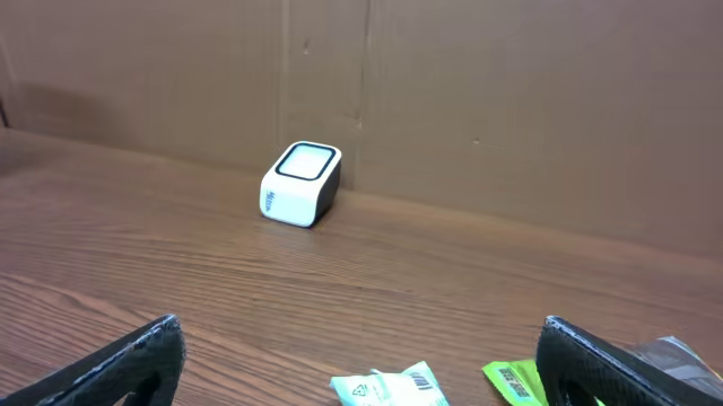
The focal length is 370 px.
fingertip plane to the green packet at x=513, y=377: 14 cm
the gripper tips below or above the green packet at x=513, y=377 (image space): above
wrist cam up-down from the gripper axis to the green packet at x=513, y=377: 19 cm down
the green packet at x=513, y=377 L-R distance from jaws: 13 cm right
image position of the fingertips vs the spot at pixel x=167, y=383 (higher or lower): higher
